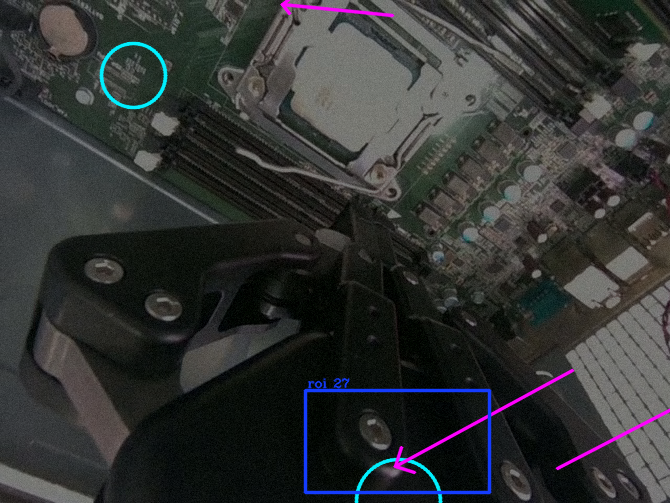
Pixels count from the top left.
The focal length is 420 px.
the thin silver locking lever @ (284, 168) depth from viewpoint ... 20.4 centimetres.
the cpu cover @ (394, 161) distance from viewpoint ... 20.0 centimetres.
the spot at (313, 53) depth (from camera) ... 17.3 centimetres.
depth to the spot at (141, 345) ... 6.5 centimetres.
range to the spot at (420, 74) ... 17.6 centimetres.
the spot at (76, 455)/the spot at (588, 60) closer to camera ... The spot at (76, 455).
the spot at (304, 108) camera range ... 18.4 centimetres.
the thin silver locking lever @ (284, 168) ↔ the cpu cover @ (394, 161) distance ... 5.3 centimetres.
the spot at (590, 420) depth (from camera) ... 18.4 centimetres.
